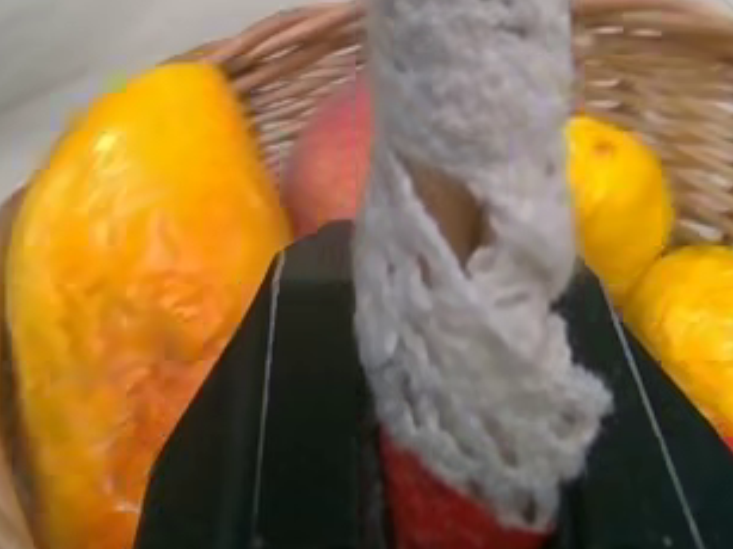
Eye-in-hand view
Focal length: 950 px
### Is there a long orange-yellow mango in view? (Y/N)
Y

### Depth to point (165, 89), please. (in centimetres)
Close to 18.5 cm.

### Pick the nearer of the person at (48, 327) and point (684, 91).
I don't see any person in this image.

